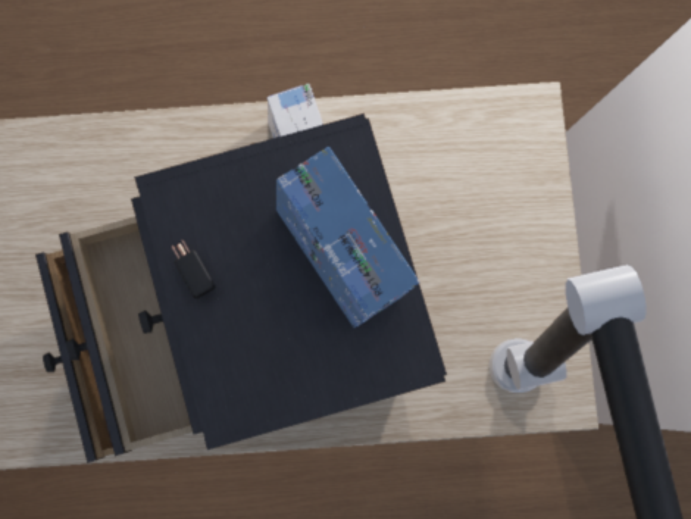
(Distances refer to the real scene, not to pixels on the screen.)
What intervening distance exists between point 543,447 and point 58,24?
58.02 inches

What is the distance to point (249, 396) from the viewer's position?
1295mm

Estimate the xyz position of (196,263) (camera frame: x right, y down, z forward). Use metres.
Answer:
(-0.163, 0.005, 1.276)

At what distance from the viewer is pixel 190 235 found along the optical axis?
1.311 m

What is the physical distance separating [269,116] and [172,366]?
0.455 m

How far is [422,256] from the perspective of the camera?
1.820 metres

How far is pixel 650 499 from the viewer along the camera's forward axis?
1.241 m

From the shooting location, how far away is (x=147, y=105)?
269.1cm

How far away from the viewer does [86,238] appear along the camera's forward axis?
1.445 meters

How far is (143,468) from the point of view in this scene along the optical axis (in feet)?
8.523

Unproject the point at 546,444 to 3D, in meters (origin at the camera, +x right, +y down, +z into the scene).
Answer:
(0.442, 0.408, 2.656)

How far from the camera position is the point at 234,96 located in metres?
2.705

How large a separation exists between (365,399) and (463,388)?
1.721ft

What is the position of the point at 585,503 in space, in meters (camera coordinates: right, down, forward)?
(0.524, 0.533, 2.647)

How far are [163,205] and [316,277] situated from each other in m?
0.191

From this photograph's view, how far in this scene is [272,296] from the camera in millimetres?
1309
